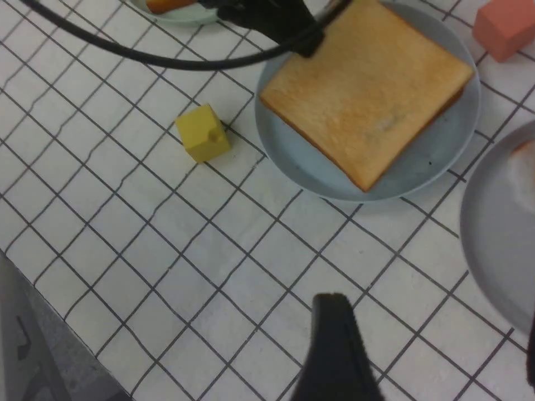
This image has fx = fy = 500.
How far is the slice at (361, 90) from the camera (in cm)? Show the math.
Real size ≈ 12.5 cm
Endpoints: (314, 145), (415, 30)
Size in pixels = sqrt((415 - 314)^2 + (145 - 30)^2) = 153 px
Depth = focal length * real size / size in pixels = 500 * 12.5 / 153 = 40.8 cm
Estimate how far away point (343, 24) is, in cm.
42.7
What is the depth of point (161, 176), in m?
0.485
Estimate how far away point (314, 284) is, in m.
0.421
